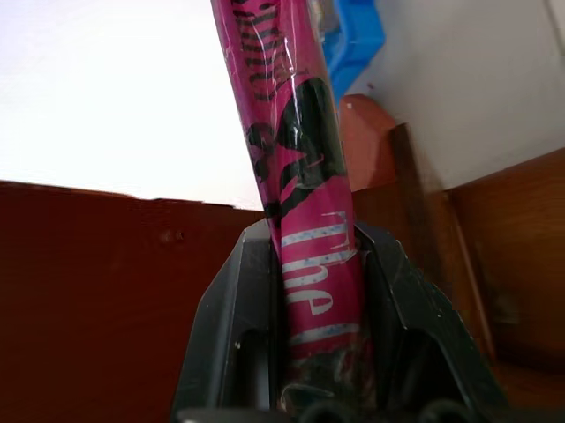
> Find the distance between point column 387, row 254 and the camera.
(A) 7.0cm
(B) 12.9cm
(A) 7.0cm
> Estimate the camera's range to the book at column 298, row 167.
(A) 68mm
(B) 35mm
(A) 68mm
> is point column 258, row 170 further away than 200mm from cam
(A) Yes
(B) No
(B) No
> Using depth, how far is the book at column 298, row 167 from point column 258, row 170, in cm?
1.0cm
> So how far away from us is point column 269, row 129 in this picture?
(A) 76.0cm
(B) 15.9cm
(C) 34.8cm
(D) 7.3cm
(D) 7.3cm
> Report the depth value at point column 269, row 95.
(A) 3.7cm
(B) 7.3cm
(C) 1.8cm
(B) 7.3cm
